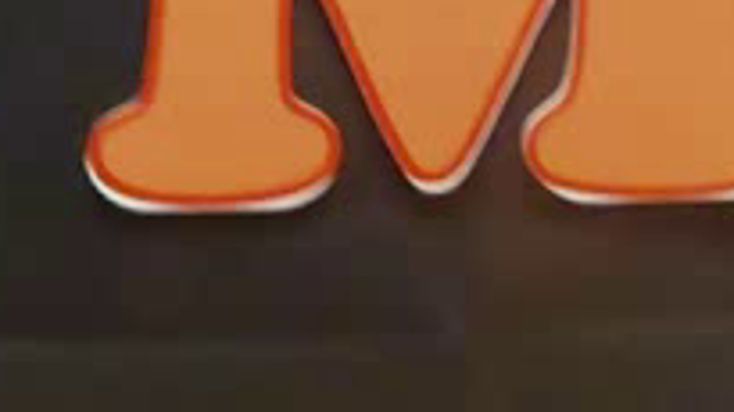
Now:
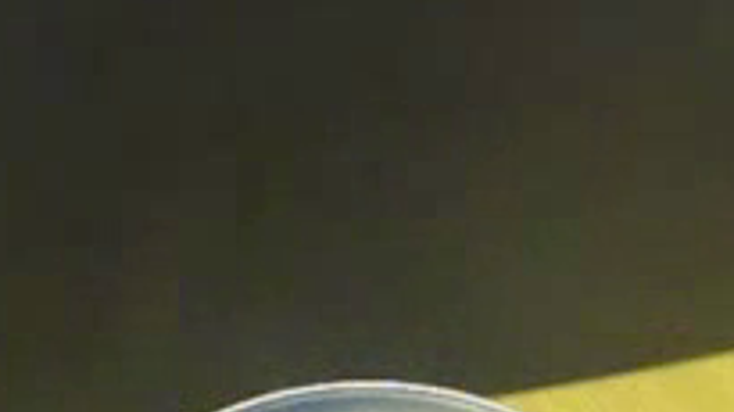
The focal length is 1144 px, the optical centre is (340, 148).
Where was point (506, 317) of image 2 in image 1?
out of view
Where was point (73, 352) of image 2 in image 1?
out of view
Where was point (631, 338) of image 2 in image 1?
out of view
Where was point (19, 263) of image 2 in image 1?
out of view
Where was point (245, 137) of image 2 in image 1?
out of view
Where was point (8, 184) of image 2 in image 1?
out of view
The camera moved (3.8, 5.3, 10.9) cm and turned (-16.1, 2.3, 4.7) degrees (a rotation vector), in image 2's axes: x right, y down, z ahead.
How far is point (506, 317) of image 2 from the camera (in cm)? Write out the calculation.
Match in image 1: out of view, so can't triangulate
Depth by eye ≈ 61.3 cm
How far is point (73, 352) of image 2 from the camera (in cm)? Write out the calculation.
Match in image 1: out of view, so can't triangulate
Depth by eye ≈ 57.2 cm
